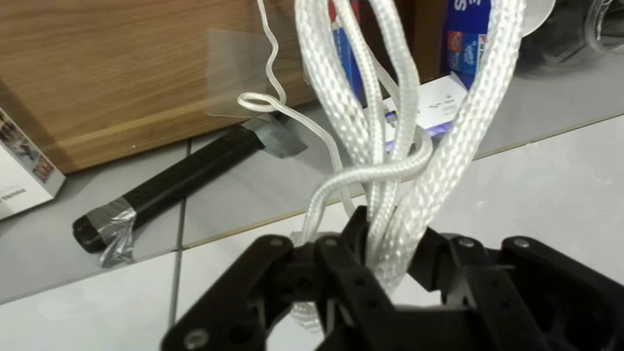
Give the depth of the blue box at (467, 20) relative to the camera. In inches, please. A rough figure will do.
16
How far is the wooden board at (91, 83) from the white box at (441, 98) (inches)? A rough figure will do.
19
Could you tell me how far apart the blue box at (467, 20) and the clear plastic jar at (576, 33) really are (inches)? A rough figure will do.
10
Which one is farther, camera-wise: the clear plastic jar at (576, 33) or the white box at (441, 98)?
clear plastic jar
